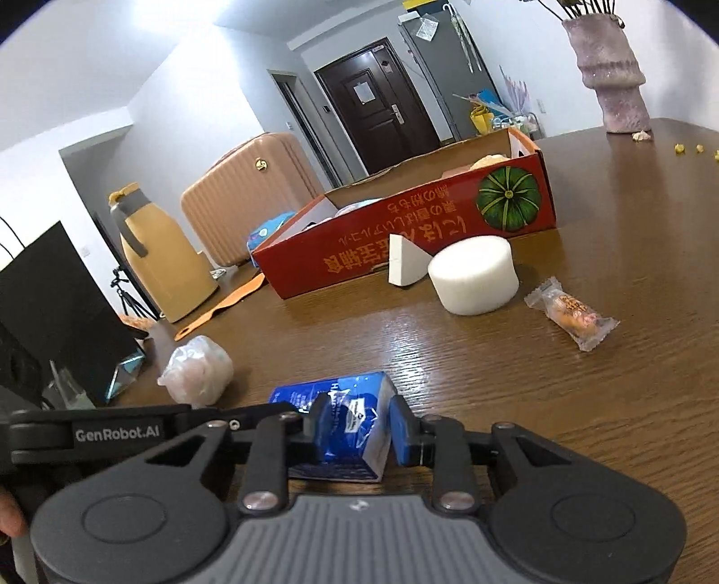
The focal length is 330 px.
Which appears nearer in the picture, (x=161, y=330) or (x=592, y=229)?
(x=592, y=229)

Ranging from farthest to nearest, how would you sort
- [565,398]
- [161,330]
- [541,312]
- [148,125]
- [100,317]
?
1. [148,125]
2. [161,330]
3. [100,317]
4. [541,312]
5. [565,398]

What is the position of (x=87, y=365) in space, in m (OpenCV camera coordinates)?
(-0.478, 0.072, 0.437)

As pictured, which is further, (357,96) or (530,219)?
(357,96)

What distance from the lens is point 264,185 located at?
2.067 ft

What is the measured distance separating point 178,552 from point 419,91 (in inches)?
195.87

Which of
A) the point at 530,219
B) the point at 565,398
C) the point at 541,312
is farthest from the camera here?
the point at 530,219

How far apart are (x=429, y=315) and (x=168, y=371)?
221mm

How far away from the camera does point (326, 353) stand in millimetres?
262

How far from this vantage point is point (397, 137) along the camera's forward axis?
4198 millimetres

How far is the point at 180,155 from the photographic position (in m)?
2.689

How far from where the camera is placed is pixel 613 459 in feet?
0.315

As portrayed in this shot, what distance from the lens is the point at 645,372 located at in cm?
11.4

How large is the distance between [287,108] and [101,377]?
137.33 inches

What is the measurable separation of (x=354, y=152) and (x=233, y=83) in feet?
7.985

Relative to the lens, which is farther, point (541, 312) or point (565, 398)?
point (541, 312)

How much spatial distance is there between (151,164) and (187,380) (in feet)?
12.340

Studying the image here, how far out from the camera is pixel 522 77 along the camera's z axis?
1.393 meters

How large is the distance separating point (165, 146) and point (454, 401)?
12.226ft

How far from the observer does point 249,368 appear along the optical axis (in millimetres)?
304

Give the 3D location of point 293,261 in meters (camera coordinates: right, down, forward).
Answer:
(-0.075, -0.069, 0.364)

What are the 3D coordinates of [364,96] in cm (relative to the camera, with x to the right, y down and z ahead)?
(4.7, -321.7, 393.3)

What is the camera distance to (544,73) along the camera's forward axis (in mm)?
1079
